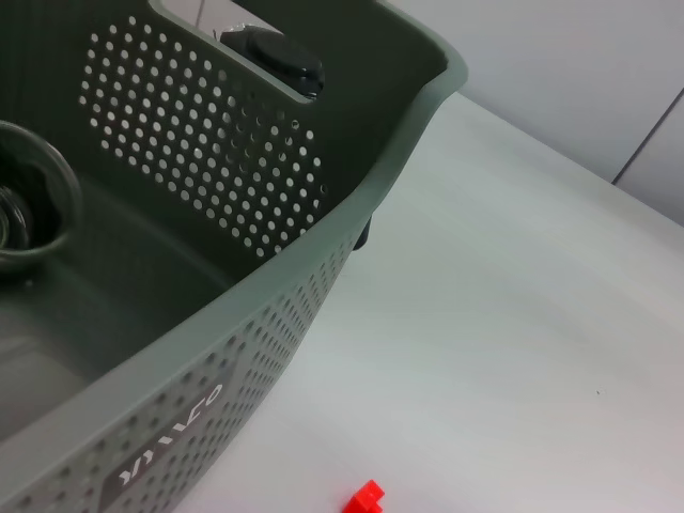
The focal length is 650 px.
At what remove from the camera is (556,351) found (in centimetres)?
49.3

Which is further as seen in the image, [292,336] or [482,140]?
[482,140]

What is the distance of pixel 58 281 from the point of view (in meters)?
0.36

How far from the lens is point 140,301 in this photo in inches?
14.52

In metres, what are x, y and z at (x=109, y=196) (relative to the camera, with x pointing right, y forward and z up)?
(-0.144, 0.420, 0.042)

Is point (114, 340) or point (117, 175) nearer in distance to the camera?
point (114, 340)

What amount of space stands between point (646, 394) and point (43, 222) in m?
0.43

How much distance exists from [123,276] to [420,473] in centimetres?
20.1

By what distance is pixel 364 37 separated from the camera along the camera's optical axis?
309 millimetres

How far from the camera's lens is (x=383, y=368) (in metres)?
0.41

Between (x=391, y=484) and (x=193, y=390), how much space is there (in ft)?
0.61

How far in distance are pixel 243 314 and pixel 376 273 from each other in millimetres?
320

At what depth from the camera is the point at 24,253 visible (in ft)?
1.14

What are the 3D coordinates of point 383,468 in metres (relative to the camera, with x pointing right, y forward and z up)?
(0.026, 0.348, -0.110)

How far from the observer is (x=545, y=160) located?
0.79 meters

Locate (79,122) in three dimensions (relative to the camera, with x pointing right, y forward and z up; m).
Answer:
(-0.157, 0.405, 0.085)

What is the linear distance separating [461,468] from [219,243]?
19.3 cm

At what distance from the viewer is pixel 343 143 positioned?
0.33 meters

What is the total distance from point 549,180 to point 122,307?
1.781 ft

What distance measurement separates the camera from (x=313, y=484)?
0.32 m

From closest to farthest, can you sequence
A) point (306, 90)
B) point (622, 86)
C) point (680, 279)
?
point (306, 90), point (680, 279), point (622, 86)

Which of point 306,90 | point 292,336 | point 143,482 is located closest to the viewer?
point 143,482

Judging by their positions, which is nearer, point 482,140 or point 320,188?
point 320,188
